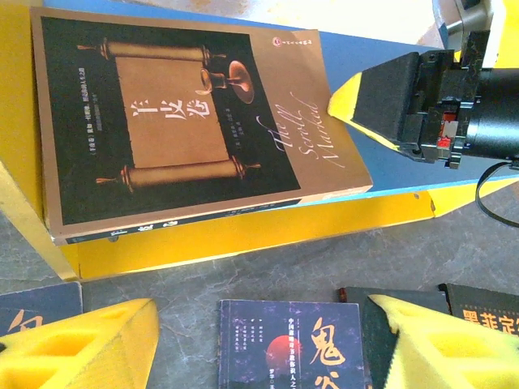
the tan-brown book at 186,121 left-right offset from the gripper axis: left by 5 cm
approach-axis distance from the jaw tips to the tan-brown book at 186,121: 14 cm
